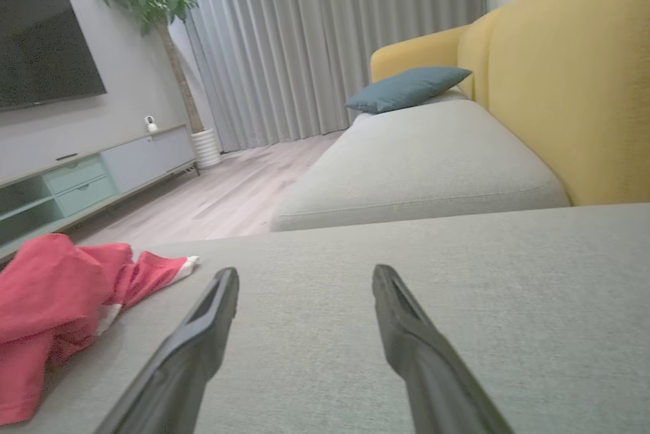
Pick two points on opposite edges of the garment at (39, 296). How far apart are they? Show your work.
Physical span ≈ 10.7 cm
Opposite edges: (9, 263), (85, 347)
Span in pixels = √((85 - 9)² + (347 - 263)²) = 113 px
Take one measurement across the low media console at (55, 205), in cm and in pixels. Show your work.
Physical span ≈ 37.3 cm
Opposite edges: (43, 168), (63, 227)
Span in pixels = √((63 - 43)² + (227 - 168)²) = 62 px
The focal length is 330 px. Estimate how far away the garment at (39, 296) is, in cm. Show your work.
Depth = focal length · physical span / span in pixels = 330 · 10.7 / 113 = 31.2 cm
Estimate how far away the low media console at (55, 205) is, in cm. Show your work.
Depth = focal length · physical span / span in pixels = 330 · 37.3 / 62 = 198.5 cm
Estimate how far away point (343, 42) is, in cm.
335.4
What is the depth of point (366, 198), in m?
0.64
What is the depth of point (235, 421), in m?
0.22
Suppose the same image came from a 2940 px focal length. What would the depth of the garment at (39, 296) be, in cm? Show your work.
Depth = focal length · physical span / span in pixels = 2940 · 10.7 / 113 = 278.4 cm
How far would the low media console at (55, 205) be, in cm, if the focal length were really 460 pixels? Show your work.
Depth = focal length · physical span / span in pixels = 460 · 37.3 / 62 = 276.7 cm
